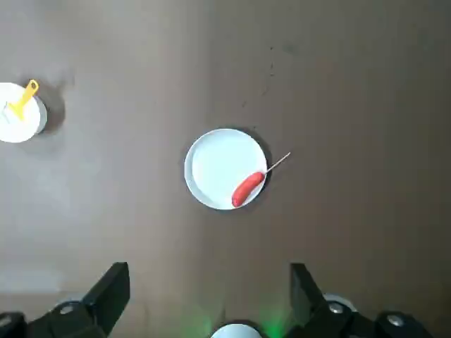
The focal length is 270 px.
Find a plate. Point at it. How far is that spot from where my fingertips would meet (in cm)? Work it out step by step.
Where the fingertips would meet: pixel (211, 265), depth: about 15.6 cm
Plate: pixel (221, 158), depth: about 61.7 cm
Forward = object depth - fingertip depth = 61.7 - 15.6 = 46.1 cm
Right of the fingertips: about -0.2 cm
Down from the fingertips: about -8.0 cm
Distance = sqrt(forward^2 + right^2 + down^2) = sqrt(46.1^2 + (-0.2)^2 + (-8.0)^2) = 46.8 cm
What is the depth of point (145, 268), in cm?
66.5
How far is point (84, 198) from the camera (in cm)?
62.8
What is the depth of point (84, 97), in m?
0.586
